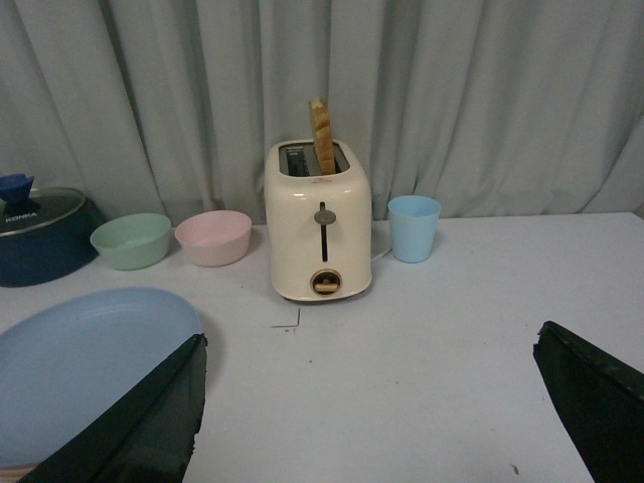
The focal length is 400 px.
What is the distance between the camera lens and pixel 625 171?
0.676m

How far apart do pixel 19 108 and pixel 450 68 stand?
63.0cm

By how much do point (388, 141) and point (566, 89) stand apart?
27.2cm

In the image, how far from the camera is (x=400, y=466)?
1.093ft

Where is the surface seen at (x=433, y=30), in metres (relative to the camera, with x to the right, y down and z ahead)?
(0.150, -0.292, 0.538)

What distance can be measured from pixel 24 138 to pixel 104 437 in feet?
2.369

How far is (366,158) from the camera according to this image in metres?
0.629

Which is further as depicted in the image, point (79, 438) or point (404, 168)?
point (404, 168)

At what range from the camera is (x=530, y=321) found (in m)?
0.488

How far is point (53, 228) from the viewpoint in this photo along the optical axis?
1.867 feet

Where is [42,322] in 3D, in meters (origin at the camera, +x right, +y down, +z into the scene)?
(-0.330, 0.090, 0.469)

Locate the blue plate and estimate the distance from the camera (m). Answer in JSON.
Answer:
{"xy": [91, 363], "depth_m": 0.439}

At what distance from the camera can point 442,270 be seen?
0.591 meters

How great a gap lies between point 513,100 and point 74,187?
0.718 metres

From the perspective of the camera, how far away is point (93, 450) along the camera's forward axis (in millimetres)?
64

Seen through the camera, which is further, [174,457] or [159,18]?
[159,18]

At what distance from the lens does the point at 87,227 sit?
624mm

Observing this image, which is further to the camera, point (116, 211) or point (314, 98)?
point (116, 211)
